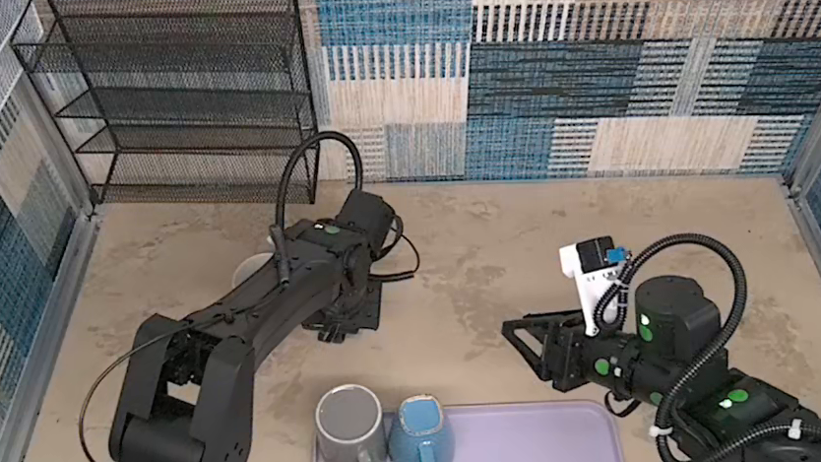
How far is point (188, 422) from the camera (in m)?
0.57
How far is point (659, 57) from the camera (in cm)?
109.9
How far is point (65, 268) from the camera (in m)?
1.20
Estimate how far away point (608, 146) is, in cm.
123.4
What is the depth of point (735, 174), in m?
1.27
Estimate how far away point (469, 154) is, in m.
1.24
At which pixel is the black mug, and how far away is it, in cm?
(382, 239), 84.7 cm
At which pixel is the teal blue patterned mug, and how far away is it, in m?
(420, 444), 0.848 m
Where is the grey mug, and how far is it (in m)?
(348, 421), 0.846 m
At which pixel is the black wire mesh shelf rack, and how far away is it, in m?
(163, 91), 1.122 m
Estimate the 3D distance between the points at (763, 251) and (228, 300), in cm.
87.0
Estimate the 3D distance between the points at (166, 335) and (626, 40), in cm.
80.4
